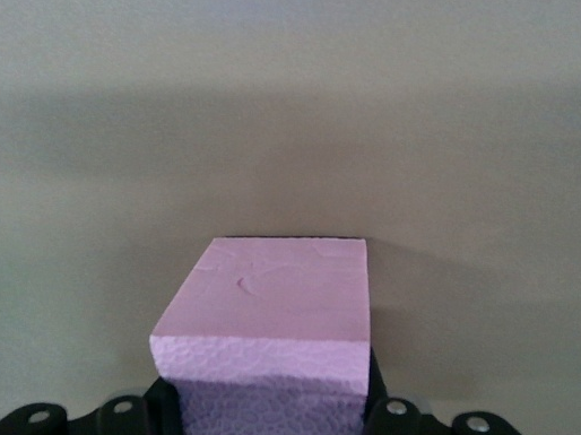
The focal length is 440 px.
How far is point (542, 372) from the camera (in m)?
0.186
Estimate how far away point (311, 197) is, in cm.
16.4
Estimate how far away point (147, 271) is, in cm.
18.6
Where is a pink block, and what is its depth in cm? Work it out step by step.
Location: (260, 340)
Edge pixels: (155, 359), (369, 359)
Size in the image = 369 − 155 = 214 px
Actual size ≈ 5.9 cm
Distance = focal length × actual size ÷ size in the image = 440 × 5.9 ÷ 214 = 12.1 cm
